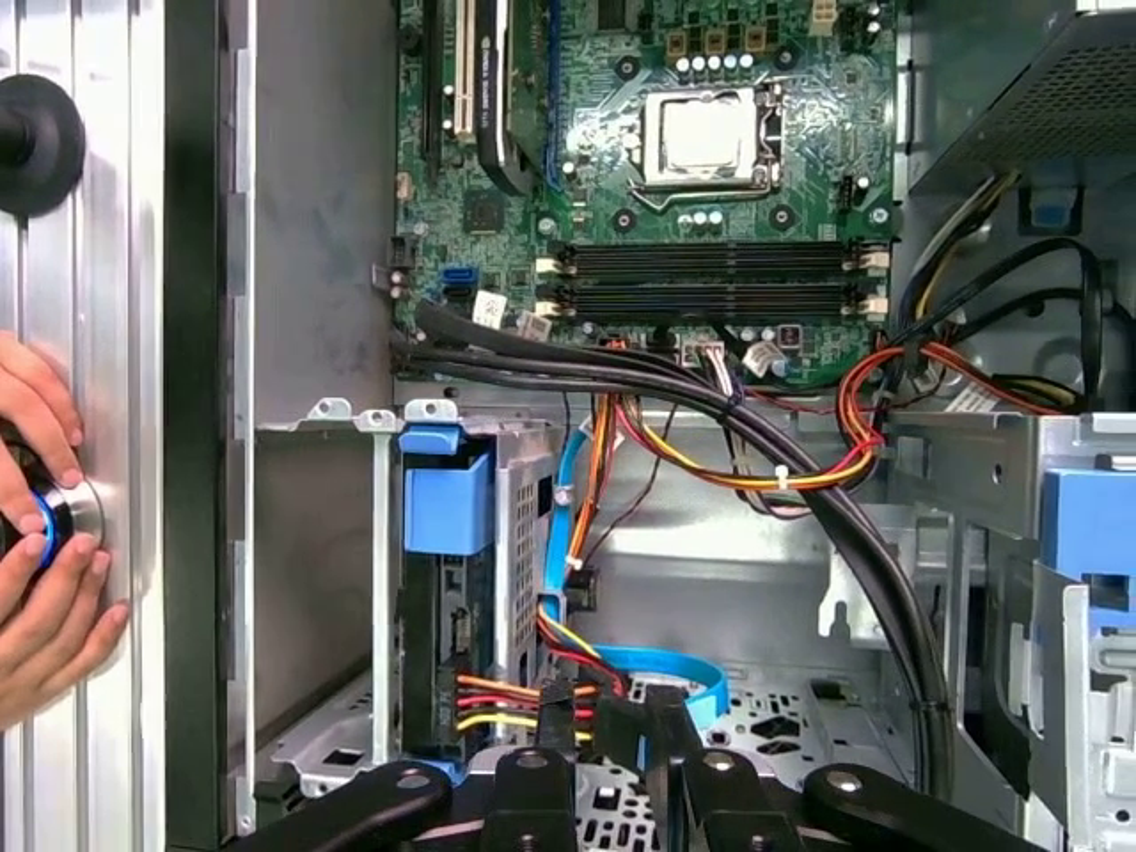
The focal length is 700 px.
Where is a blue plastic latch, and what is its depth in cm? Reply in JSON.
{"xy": [1087, 504], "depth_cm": 17.5}
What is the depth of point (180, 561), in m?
0.219
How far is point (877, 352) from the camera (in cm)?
30.2
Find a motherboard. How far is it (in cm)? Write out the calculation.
Pixel: (657, 176)
Endpoints: (399, 188), (892, 193)
Size in pixels = √((892 − 399)² + (193 − 188)²) = 493 px
Real size ≈ 24.4 cm
Depth = focal length × real size ÷ size in pixels = 700 × 24.4 ÷ 493 = 34.6 cm
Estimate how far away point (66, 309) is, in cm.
43.4
